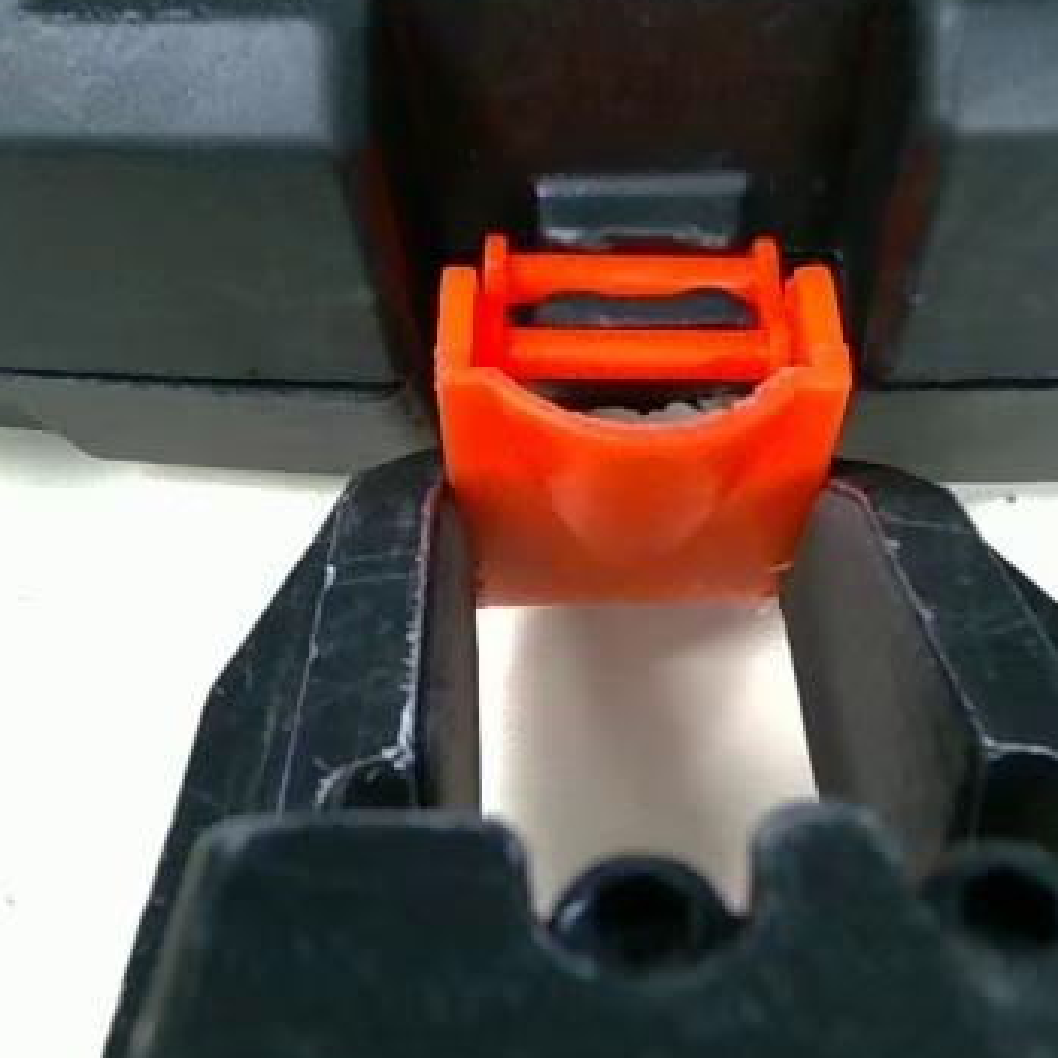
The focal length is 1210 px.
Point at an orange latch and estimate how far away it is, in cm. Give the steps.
Position in the image: (641, 431)
Endpoints: (441, 421), (841, 421)
Apparent size = 841 − 441 = 400 px
Real size ≈ 3.0 cm
Depth = focal length × real size / apparent size = 1210 × 3.0 / 400 = 9.1 cm
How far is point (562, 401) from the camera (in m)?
0.096
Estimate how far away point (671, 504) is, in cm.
9.6
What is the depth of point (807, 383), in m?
0.085
